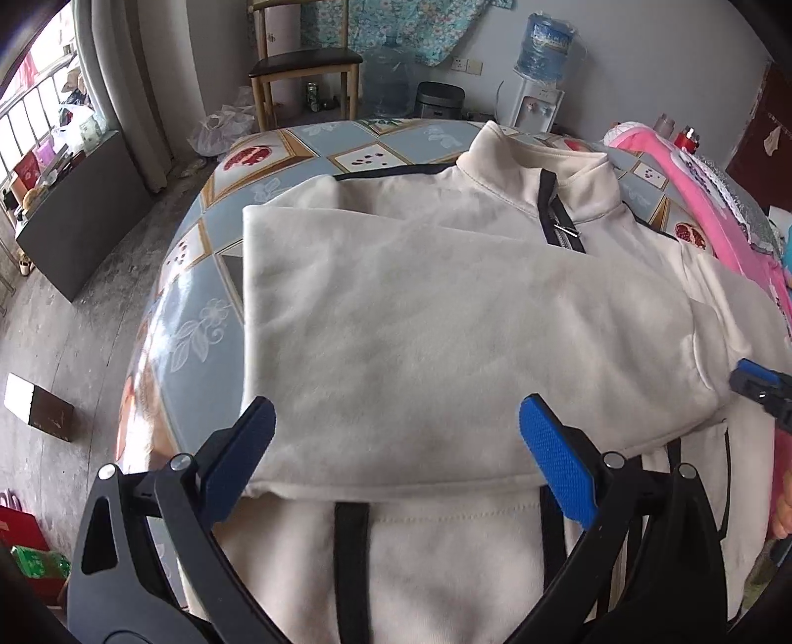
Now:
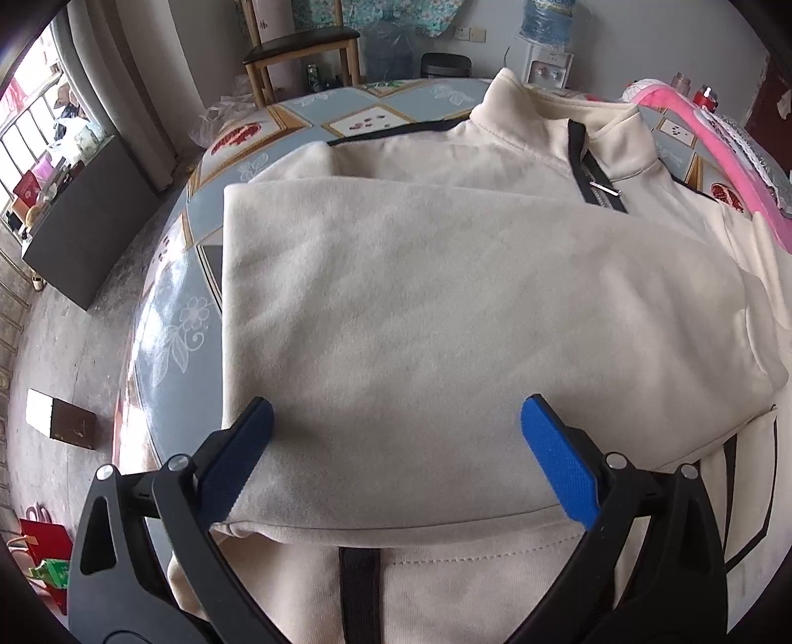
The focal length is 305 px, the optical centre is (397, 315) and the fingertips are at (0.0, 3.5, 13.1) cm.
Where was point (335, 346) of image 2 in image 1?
[338, 344]
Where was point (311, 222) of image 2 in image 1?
[321, 246]
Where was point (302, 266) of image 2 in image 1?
[313, 281]
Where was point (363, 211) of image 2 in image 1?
[364, 241]
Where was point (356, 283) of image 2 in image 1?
[357, 298]
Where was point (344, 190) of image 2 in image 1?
[349, 223]
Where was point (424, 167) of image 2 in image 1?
[415, 205]
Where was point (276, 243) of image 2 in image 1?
[291, 261]
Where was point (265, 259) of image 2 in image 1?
[281, 272]
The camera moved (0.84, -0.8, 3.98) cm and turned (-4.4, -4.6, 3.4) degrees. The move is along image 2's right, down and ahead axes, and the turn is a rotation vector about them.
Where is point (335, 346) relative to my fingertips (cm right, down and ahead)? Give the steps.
In image 1: (338, 344)
Lens distortion: small
Corrected for the turn = (338, 344) rotated by (4.4, 4.6, -3.4) degrees = (364, 323)
Disparity in x = 364 - 335 = 29 px
Pixels from centre = 364 - 397 = -33 px
Depth = (focal length × move right - pixels from centre × move ahead) / disparity = (305 × 0.84 - (-33) × 3.98) / 29 = (256.2 - (-131.34)) / 29 = 387.54 / 29 = 13.4 cm
Right of the camera = (x - centre x) × depth / focal length = (335 - 397) × 13.4 / 305 = -2.7 cm
Down from the camera = (y - centre y) × depth / focal length = (346 - 315) × 13.4 / 305 = 1.4 cm
From the fingertips = (right, down, depth) - fingertips = (-2.7, 1.4, 13.4) - (0.0, 3.5, 13.1) = (-2.7, -2.1, 0.3) cm
Between the fingers? no
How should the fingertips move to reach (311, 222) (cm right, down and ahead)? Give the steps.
In image 1: (321, 246)
Lens distortion: small
Corrected for the turn = (321, 246) rotated by (4.4, 4.6, -3.4) degrees = (341, 226)
Disparity in x = 341 - 311 = 30 px
Pixels from centre = 341 - 397 = -56 px
Depth = (focal length × move right - pixels from centre × move ahead) / disparity = (305 × 0.84 - (-56) × 3.98) / 30 = (256.2 - (-222.88)) / 30 = 479.08 / 30 = 16.0 cm
Right of the camera ≈ -4.8 cm
Down from the camera ≈ -5.2 cm
From the fingertips = (right, down, depth) - fingertips = (-4.8, -5.2, 16.0) - (0.0, 3.5, 13.1) = (-4.8, -8.7, 2.9) cm
Between the fingers? no
